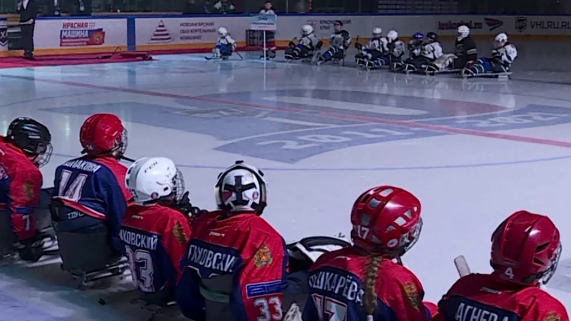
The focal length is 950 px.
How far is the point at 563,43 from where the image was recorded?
102 feet

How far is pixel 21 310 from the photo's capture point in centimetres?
523

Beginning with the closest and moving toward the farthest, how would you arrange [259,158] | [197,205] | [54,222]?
[54,222] → [197,205] → [259,158]

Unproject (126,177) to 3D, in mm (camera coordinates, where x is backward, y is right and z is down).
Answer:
(-5019, -835, 91)

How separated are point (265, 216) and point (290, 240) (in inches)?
30.4

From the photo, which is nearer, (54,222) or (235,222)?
(235,222)

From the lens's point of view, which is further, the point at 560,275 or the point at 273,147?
the point at 273,147

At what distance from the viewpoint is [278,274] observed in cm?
421

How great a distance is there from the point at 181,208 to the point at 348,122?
7661 mm

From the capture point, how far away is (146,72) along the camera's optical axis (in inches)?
807

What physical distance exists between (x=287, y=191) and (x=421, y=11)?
26.1m

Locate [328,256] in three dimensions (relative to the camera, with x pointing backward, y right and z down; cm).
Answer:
(-374, 17, 38)

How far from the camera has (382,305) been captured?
11.6 ft

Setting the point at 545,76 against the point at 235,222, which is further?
the point at 545,76

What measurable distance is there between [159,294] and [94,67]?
17615mm

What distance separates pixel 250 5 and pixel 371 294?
88.0ft

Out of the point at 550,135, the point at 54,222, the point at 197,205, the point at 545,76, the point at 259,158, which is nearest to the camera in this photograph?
the point at 54,222

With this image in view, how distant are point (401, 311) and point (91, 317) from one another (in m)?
2.20

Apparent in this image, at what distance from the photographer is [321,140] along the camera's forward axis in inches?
436

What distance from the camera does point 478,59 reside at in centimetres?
1929

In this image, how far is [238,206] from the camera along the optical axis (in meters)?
4.25

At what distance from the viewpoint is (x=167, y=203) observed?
4.91m

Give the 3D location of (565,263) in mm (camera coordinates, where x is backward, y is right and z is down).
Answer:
(-6129, 1807, 665)
